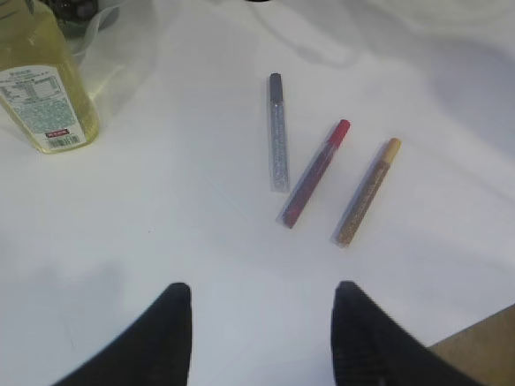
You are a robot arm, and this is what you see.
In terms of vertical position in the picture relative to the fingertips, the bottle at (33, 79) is further up.
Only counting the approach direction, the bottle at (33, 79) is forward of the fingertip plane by 215 millimeters.
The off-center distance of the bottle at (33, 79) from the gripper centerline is 160 millimeters to the left.
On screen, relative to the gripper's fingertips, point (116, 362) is lower.
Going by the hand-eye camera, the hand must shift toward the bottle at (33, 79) up.
